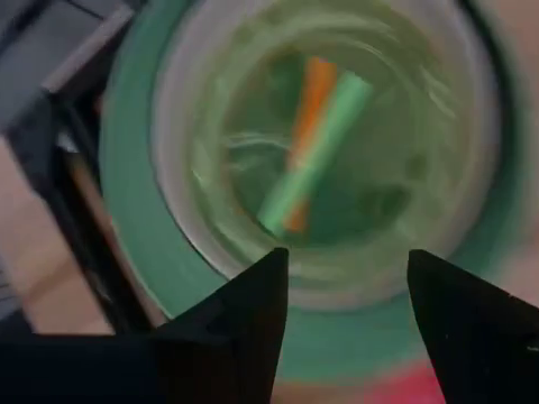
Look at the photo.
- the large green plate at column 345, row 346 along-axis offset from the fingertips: 2.9 inches
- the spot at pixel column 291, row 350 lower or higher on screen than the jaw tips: lower
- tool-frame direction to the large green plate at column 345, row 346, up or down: down
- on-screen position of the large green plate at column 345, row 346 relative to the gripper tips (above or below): below
